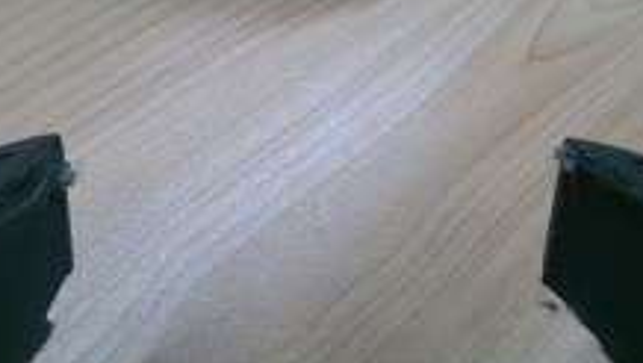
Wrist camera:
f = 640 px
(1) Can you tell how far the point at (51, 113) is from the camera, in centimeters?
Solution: 15.0 cm
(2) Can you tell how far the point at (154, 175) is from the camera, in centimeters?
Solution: 14.4 cm
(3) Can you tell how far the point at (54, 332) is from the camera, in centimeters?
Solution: 12.3 cm
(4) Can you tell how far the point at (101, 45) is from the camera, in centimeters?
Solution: 16.3 cm
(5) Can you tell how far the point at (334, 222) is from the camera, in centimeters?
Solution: 14.4 cm
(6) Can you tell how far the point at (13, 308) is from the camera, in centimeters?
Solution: 7.7 cm
